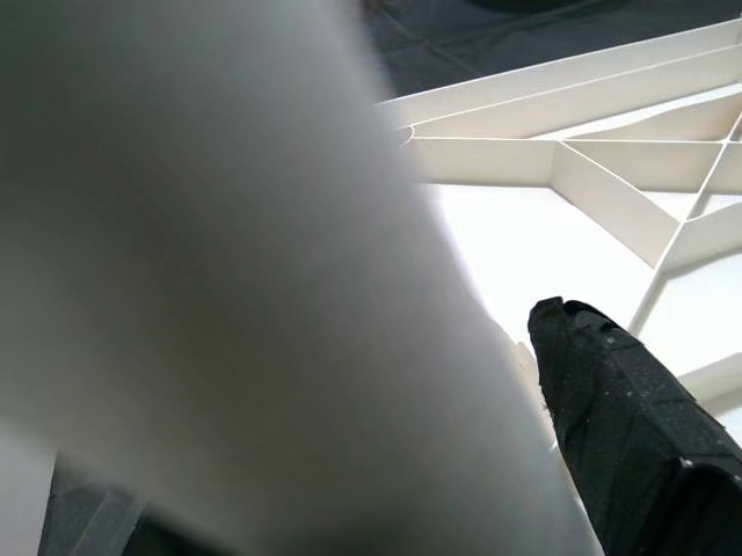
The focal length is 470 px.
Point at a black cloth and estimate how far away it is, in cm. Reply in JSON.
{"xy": [655, 468], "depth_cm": 5.9}
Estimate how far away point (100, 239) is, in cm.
5.7
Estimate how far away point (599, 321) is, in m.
0.084
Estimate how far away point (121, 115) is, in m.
0.061
